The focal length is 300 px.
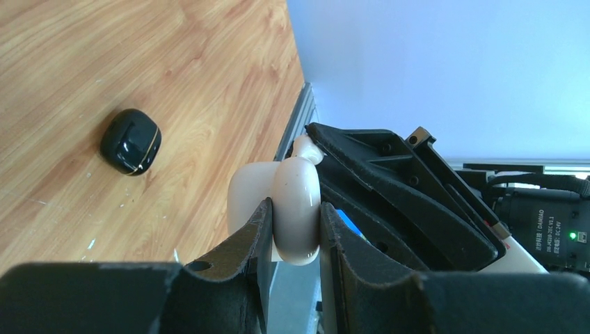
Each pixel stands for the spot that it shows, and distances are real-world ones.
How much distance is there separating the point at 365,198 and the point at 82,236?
8.36 inches

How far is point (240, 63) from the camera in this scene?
1.479ft

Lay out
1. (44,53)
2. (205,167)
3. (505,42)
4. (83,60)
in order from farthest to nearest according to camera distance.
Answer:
(505,42) → (205,167) → (83,60) → (44,53)

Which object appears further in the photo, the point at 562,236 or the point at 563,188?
the point at 563,188

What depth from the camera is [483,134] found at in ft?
2.653

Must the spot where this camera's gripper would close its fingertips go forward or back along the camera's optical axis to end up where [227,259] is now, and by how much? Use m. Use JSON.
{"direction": "back", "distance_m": 0.072}

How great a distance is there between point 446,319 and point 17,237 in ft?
0.818

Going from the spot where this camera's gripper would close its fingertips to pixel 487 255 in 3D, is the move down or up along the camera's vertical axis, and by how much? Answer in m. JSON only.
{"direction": "down", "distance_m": 0.029}

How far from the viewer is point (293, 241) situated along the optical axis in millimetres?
134

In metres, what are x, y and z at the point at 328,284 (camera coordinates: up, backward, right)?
(-0.039, -0.103, 0.009)

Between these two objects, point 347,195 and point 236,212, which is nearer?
point 236,212

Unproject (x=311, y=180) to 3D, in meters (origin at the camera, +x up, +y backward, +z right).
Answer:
(-0.005, -0.140, 0.005)

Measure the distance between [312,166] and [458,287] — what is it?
11.5 cm

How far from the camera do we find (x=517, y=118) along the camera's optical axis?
29.57 inches

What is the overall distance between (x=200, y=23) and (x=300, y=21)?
386mm

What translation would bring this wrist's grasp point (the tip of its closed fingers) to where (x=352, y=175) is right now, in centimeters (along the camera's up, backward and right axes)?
(1.5, -1.6, 3.0)

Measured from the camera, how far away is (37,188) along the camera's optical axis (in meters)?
0.197

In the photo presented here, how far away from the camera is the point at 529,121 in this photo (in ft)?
2.457

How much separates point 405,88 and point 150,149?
26.12 inches

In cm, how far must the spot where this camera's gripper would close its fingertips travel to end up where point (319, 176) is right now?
2.9

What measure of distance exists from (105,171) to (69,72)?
0.254 feet

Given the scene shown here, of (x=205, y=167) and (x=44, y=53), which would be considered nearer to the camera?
(x=44, y=53)

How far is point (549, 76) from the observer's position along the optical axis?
0.658 metres

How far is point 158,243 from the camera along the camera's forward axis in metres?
0.301

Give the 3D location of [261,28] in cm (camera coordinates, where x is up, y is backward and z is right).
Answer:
(24.6, -52.0, -6.7)

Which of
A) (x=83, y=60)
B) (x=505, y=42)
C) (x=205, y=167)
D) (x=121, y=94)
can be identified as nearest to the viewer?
(x=83, y=60)

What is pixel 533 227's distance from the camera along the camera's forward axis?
0.704 feet
